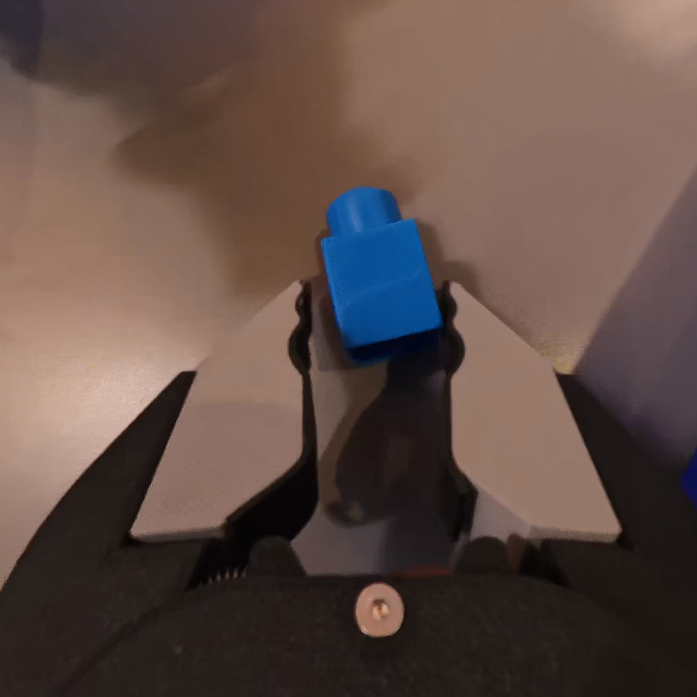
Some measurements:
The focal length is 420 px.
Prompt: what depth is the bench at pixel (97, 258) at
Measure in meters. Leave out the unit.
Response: 0.178

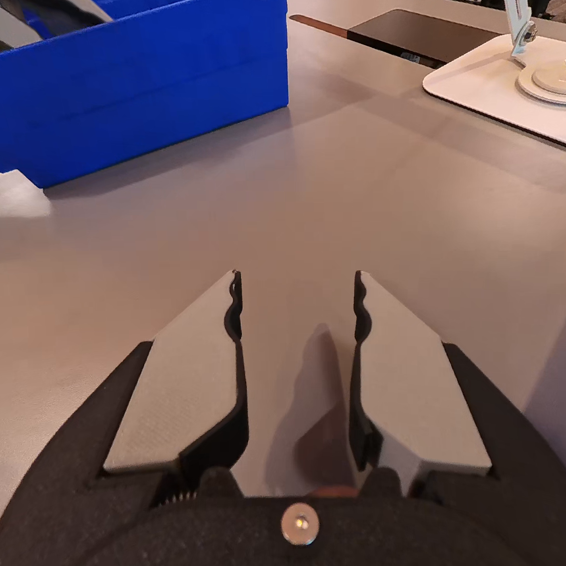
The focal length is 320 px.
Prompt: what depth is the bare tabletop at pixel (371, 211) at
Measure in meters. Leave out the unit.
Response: 0.245

